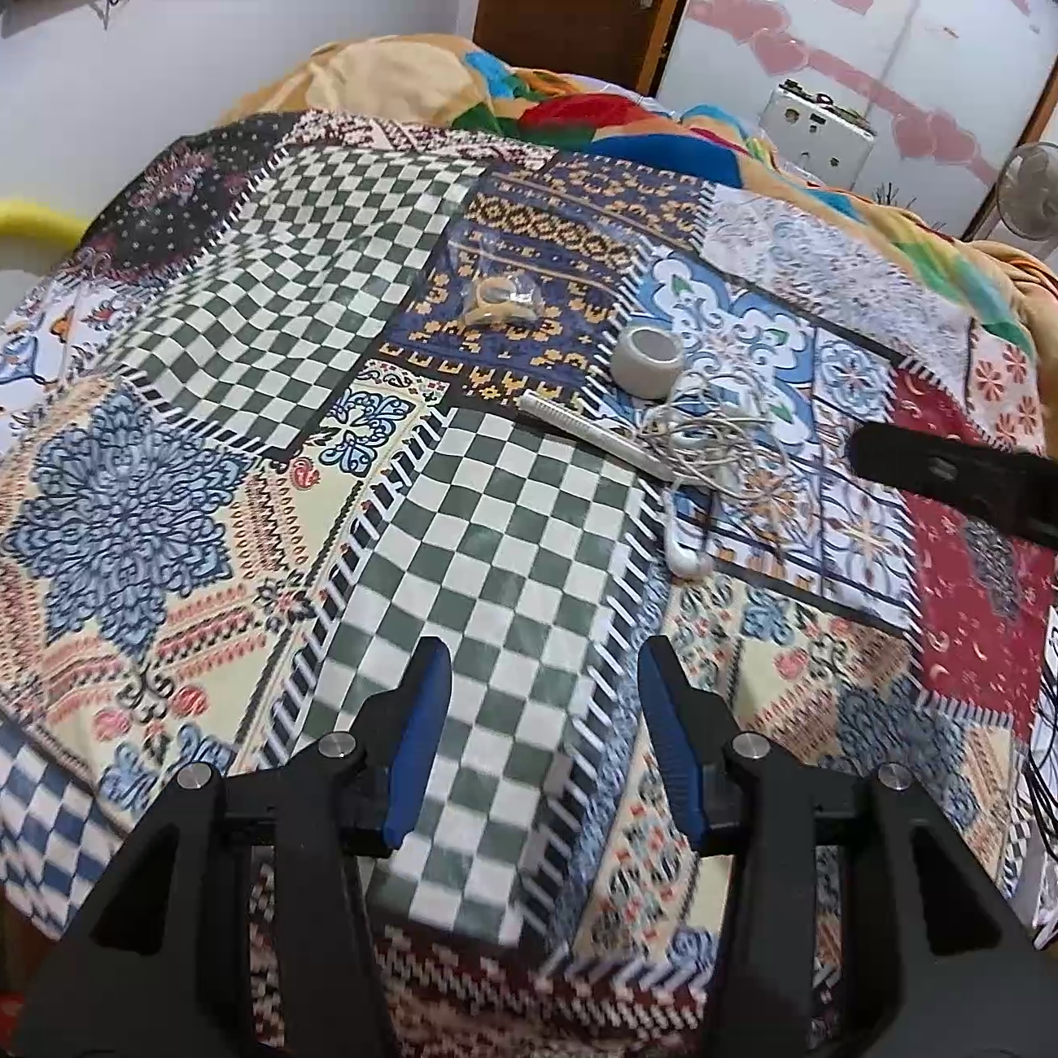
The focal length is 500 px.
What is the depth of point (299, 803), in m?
0.06
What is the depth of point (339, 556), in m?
0.18
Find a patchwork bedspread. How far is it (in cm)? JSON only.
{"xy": [234, 461], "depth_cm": 19.7}
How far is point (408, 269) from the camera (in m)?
0.27
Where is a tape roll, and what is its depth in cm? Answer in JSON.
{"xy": [646, 365], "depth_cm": 23.3}
